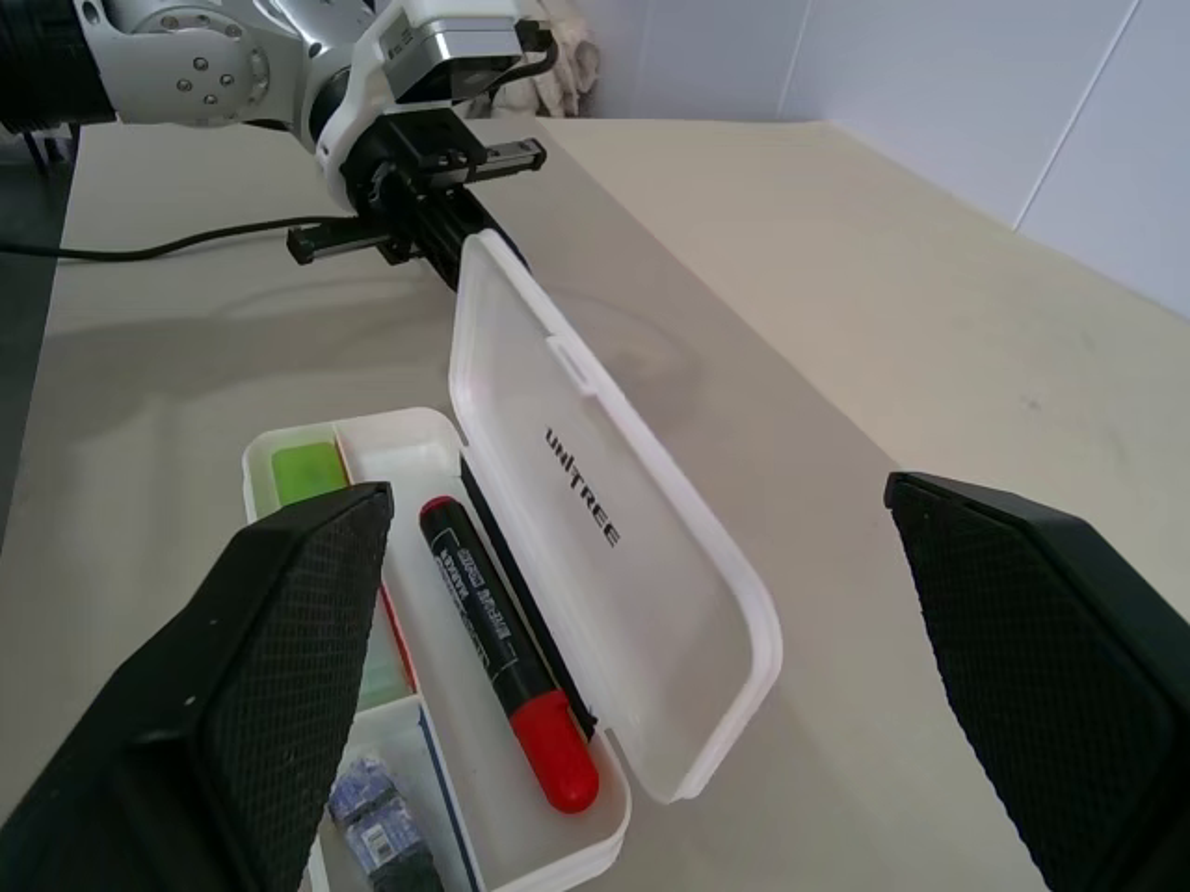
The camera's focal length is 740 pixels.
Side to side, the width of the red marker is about 1.6 cm.
